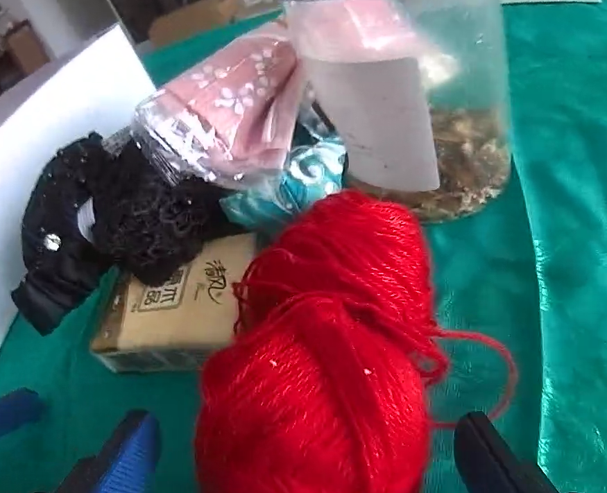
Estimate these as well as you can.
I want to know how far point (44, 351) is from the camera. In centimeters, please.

21.7cm.

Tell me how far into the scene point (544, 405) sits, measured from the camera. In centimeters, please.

Approximately 11.7cm.

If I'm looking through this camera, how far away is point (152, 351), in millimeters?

Looks like 159mm.

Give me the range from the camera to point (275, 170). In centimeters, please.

Roughly 15.8cm.

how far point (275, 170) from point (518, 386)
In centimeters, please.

11.5cm or so.

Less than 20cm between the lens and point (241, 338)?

yep

